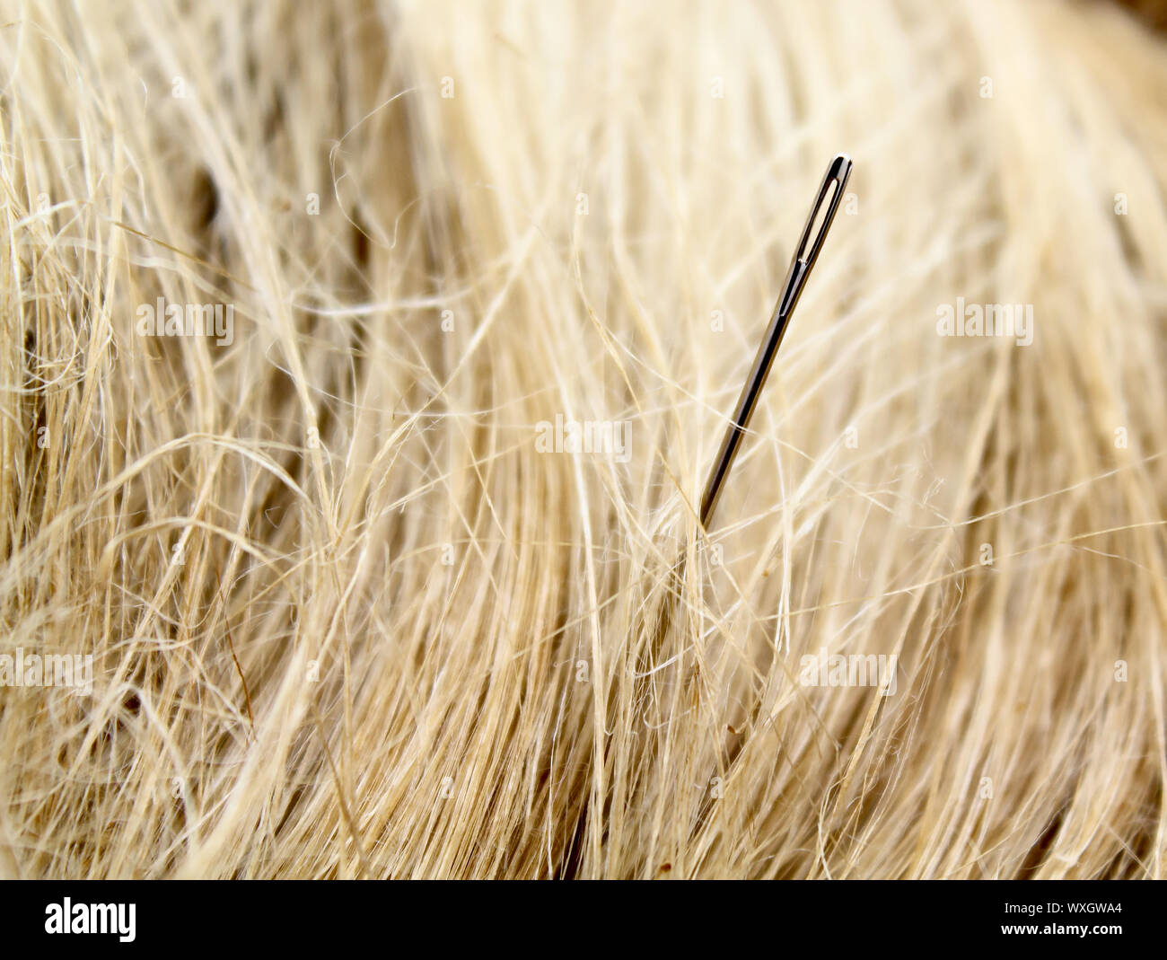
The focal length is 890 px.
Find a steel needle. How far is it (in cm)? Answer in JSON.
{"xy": [775, 329], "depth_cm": 5.6}
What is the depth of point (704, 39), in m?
0.066
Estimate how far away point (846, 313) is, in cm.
6.3
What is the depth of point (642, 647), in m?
0.058
